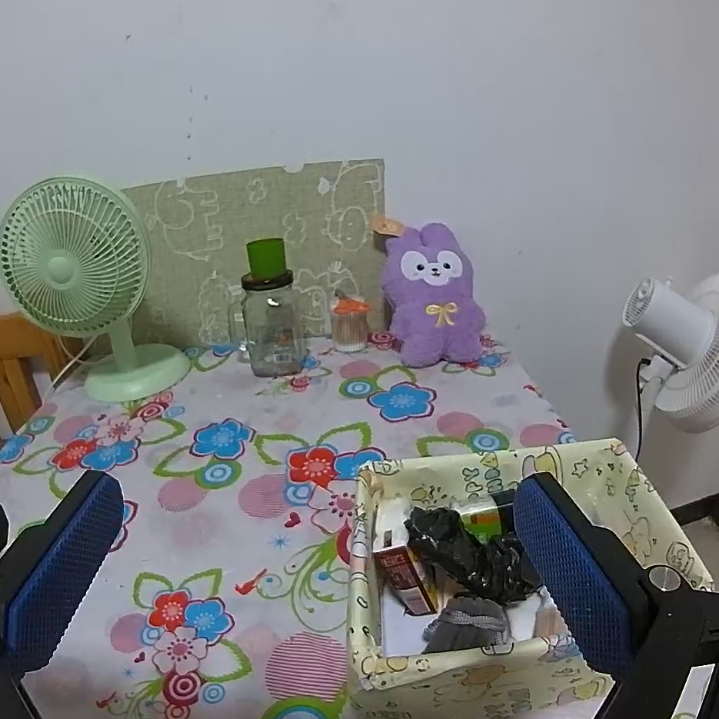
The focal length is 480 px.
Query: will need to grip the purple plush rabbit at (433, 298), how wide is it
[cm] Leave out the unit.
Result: 13.2
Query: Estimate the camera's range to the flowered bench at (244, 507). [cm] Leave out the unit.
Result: 42.1
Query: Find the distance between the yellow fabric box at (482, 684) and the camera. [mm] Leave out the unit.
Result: 174
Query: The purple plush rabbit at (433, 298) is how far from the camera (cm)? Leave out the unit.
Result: 64.6
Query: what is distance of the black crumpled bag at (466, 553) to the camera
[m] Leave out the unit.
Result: 0.245
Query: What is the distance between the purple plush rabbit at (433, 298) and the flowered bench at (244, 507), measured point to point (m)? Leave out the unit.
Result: 0.387
